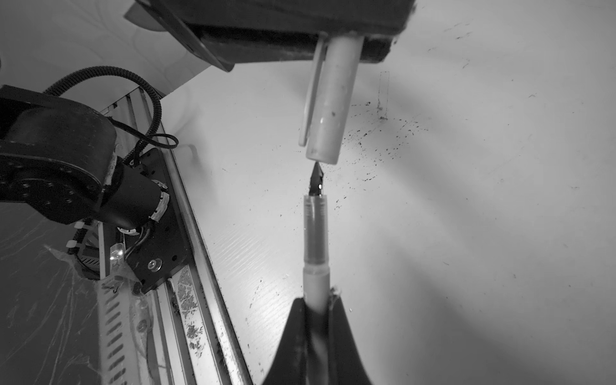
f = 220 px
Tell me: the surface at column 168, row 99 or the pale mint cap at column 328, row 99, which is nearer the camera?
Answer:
The pale mint cap at column 328, row 99.
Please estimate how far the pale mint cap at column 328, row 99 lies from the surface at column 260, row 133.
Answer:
25.4 centimeters.
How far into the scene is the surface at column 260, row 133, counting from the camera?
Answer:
31.4 centimeters.
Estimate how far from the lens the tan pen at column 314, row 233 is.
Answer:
8.6 centimeters.
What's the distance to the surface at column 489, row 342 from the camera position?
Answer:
16.0 centimeters.
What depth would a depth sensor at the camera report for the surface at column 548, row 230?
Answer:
18.3 centimeters.
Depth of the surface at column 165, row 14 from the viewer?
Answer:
7.6 centimeters.
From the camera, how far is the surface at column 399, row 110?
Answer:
27.4 centimeters.
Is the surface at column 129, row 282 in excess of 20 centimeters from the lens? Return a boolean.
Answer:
True
